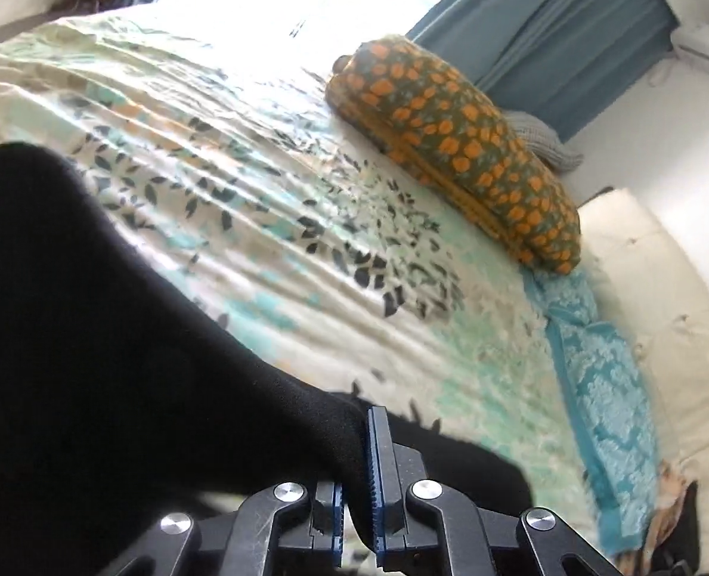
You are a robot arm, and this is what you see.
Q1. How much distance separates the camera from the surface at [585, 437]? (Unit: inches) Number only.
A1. 28

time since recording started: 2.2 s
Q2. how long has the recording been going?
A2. 2.2 seconds

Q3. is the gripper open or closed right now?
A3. it's nearly closed, with black fabric between the jaws.

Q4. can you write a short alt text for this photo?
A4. gripper holding black cloth above a bed with patterned bedding.

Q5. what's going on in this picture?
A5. a gripper is pinching some black fabric over a bed with a leaf-print sheet, with a rolled floral bundle and a blue patterned pillow farther back.

